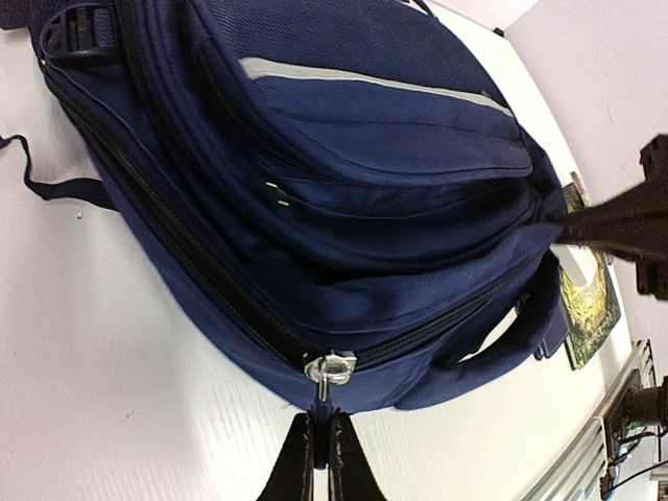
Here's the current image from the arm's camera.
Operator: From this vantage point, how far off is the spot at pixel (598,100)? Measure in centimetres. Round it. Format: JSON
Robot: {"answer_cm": 53}
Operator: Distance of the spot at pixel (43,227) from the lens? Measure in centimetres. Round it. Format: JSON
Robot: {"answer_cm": 17}
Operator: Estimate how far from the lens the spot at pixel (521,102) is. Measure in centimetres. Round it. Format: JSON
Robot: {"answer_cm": 53}
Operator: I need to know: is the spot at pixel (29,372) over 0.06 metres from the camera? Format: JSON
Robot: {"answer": true}
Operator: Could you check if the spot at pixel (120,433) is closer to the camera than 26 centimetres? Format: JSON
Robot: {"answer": true}
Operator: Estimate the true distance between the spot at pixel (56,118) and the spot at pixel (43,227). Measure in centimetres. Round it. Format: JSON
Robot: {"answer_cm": 8}
